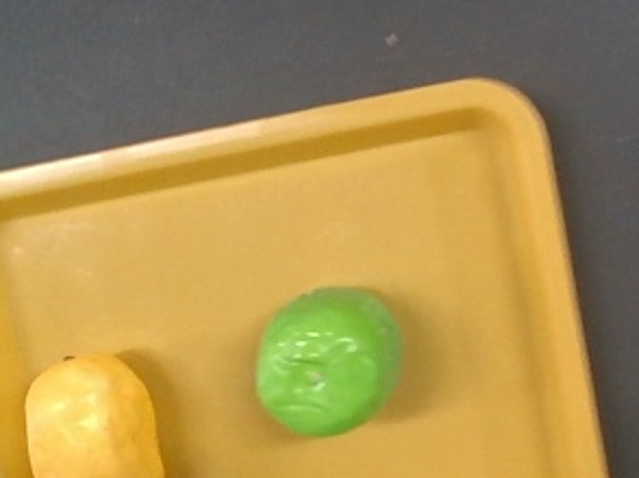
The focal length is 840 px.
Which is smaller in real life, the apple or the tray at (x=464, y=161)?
The apple.
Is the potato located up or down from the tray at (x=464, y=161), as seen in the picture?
Down.
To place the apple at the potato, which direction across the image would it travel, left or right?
Left.
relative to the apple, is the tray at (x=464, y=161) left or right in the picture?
Right.
